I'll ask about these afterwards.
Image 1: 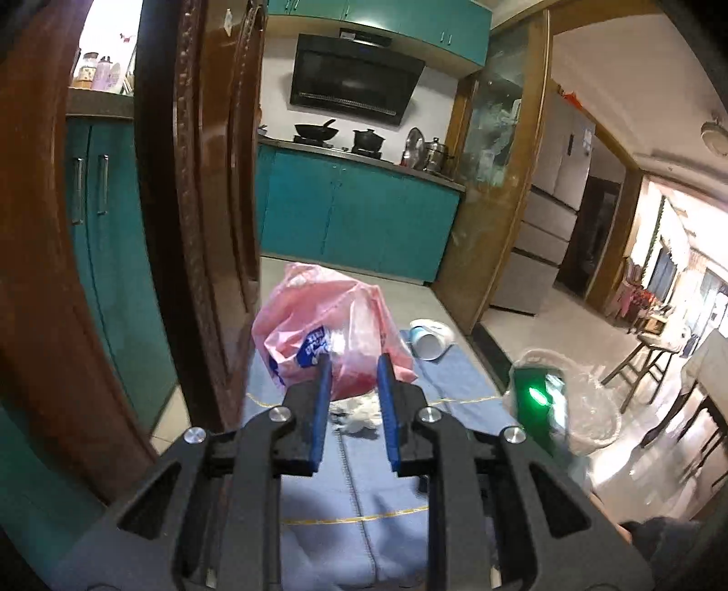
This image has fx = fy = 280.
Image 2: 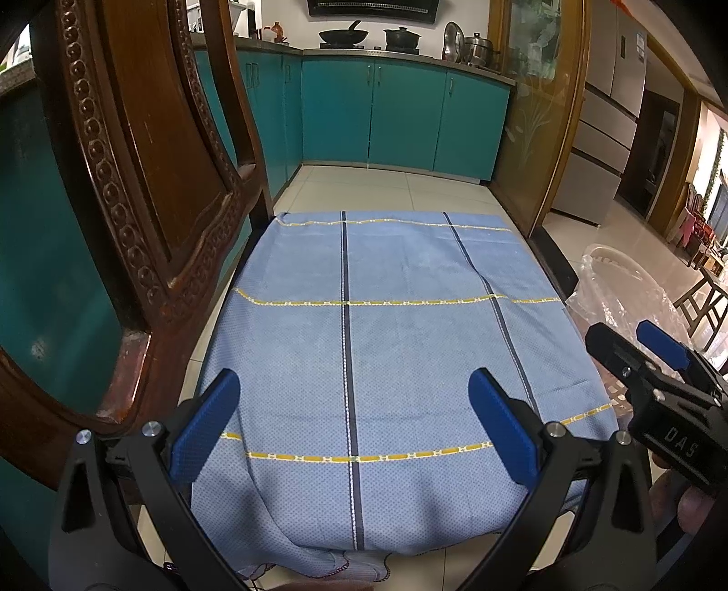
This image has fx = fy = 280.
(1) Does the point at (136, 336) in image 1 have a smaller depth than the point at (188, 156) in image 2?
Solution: no
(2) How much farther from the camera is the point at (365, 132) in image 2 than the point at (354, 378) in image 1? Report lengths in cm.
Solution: 138.5
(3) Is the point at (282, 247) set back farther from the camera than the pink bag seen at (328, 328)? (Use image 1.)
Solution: yes
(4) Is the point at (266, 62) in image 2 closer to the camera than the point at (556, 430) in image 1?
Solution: no
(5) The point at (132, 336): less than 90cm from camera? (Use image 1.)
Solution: yes
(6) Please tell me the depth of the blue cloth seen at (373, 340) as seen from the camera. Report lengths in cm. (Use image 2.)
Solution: 24.9
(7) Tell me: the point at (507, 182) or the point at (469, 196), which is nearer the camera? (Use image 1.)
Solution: point at (507, 182)
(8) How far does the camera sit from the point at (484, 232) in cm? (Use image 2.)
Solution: 38.8
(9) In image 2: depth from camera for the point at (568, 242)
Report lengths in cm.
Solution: 128.9
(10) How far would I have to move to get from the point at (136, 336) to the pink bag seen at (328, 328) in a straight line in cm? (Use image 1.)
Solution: 59.6
